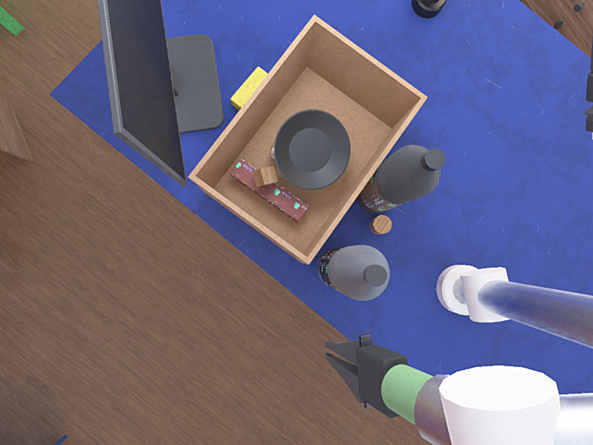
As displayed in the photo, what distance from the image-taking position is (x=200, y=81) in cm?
82.3

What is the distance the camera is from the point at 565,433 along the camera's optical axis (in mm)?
244

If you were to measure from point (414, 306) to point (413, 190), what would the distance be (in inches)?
13.42

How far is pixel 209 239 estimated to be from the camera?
1732 millimetres

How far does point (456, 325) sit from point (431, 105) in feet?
1.66

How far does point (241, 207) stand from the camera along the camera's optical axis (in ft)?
2.66

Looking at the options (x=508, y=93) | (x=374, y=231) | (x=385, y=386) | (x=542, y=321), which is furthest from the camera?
(x=508, y=93)

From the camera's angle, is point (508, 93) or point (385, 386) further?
point (508, 93)

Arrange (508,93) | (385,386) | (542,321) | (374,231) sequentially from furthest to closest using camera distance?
(508,93) > (374,231) > (542,321) > (385,386)

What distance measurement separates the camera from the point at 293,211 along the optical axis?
2.550ft

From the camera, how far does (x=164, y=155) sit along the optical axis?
565mm

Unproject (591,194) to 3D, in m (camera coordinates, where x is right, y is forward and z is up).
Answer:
(0.697, 0.871, 0.066)

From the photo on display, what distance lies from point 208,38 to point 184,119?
19.5 cm

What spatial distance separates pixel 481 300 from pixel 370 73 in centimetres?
47.7

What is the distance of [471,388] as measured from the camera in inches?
11.35

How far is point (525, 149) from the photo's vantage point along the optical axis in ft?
2.85

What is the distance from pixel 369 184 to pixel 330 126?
0.456ft

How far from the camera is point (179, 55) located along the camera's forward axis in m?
0.82

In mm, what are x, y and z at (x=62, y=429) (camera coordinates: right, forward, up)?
(-1025, 1619, -905)

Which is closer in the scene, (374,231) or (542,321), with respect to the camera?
(542,321)

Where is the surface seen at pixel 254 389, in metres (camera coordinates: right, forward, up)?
(-0.191, 1.686, -0.763)

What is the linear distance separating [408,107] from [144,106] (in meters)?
0.49

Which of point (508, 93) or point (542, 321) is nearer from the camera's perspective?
point (542, 321)
